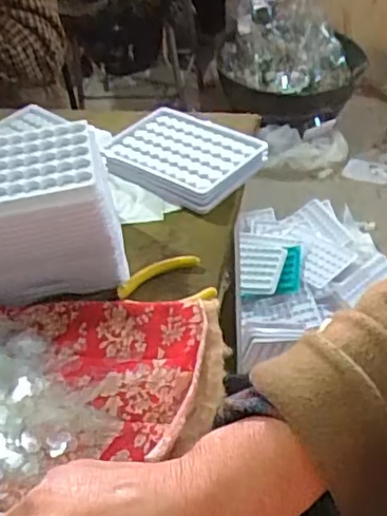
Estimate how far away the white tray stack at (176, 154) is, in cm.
57.9
